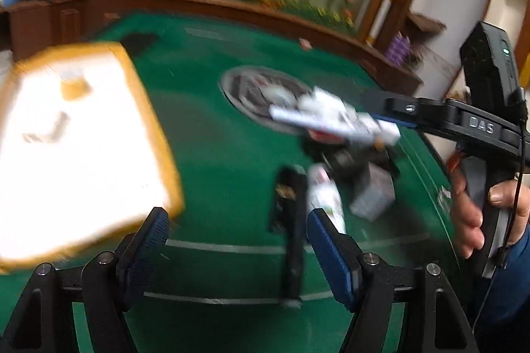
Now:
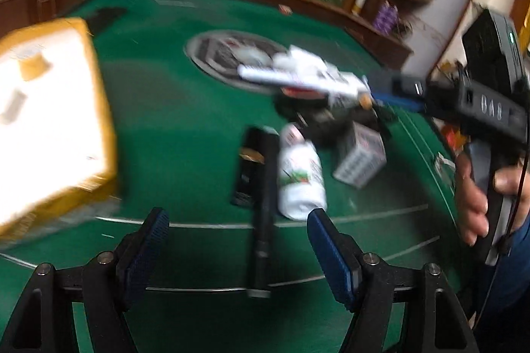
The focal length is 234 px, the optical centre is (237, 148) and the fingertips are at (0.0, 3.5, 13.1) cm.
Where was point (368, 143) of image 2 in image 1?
[380, 181]
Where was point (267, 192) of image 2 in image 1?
[297, 221]
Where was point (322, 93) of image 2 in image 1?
[343, 136]
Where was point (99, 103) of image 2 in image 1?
[151, 134]
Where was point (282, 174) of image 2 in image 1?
[310, 207]
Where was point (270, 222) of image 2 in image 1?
[300, 246]
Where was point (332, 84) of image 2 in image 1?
[351, 127]
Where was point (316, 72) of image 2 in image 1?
[338, 115]
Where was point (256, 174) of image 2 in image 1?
[288, 206]
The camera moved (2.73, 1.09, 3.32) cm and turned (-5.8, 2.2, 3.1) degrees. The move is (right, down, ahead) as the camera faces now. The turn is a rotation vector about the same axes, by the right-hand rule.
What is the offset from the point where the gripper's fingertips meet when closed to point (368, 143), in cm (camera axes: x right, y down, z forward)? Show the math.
In image 1: (380, 181)
Lens distortion: too large to triangulate
Estimated depth ~ 18.3 cm
Right of the camera ~ 11.5 cm
Down from the camera ~ -0.5 cm
From the fingertips = (right, down, depth) - fingertips = (11.5, -0.5, 18.3) - (0.0, 3.5, 13.1) = (11.5, -4.0, 5.2) cm
Between the fingers? no
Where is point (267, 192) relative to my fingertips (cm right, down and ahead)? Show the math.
In image 1: (297, 221)
Lens distortion: too large to triangulate
Estimated depth ~ 16.8 cm
Right of the camera = (x - centre x) * depth / focal length = (267 - 237) * 16.8 / 234 = 2.2 cm
Down from the camera = (y - centre y) * depth / focal length = (192 - 148) * 16.8 / 234 = 3.2 cm
From the fingertips = (right, down, depth) - fingertips = (2.2, 3.2, 16.8) - (0.0, 3.5, 13.1) = (2.2, -0.3, 3.7) cm
Between the fingers? no
